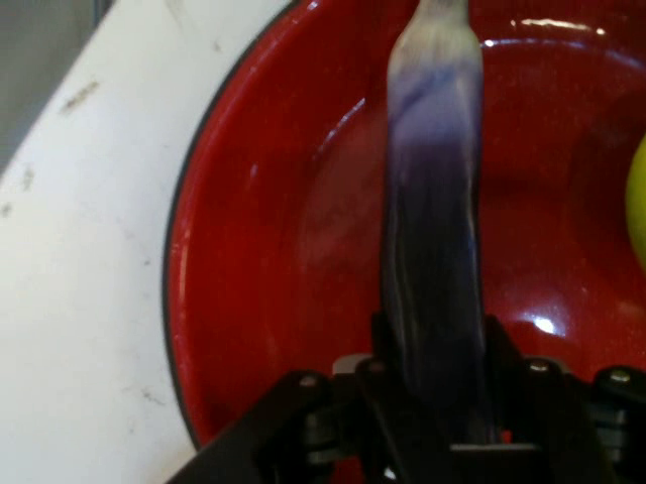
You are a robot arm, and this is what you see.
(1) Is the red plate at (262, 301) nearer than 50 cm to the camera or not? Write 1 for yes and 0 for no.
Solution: 1
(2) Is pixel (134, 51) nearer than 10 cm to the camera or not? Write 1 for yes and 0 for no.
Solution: 0
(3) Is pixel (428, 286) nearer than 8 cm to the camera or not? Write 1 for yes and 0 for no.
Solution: 0
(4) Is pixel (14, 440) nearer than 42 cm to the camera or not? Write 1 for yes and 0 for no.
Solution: 1
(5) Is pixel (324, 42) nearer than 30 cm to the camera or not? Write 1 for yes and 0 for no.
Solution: 1
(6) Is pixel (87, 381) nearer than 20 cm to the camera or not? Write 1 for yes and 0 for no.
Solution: 0
